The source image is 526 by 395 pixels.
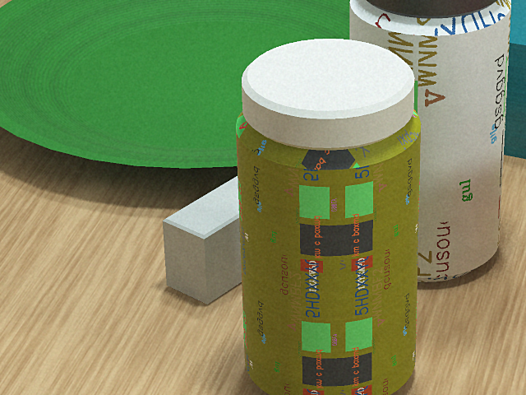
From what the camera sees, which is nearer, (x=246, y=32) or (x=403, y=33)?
(x=403, y=33)

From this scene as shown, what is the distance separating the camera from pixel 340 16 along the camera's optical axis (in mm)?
919

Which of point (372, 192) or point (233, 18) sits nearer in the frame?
point (372, 192)

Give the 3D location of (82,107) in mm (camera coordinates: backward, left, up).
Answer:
(-850, 89, 44)

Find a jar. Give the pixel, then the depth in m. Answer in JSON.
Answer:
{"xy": [329, 218], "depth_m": 0.592}

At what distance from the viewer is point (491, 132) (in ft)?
2.248

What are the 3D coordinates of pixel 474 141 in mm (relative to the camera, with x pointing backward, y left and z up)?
(-680, -83, 22)

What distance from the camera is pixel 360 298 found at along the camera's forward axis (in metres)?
0.610

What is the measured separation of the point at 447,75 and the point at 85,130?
0.225 metres

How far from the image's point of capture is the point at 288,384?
0.633 meters

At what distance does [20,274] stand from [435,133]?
0.614ft

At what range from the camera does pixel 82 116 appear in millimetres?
842

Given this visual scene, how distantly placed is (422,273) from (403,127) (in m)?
0.123

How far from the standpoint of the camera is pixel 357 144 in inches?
22.91

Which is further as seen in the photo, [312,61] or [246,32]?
[246,32]

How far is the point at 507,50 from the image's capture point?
0.679 metres

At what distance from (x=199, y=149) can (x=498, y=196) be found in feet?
0.532

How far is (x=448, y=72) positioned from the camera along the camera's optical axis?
660mm
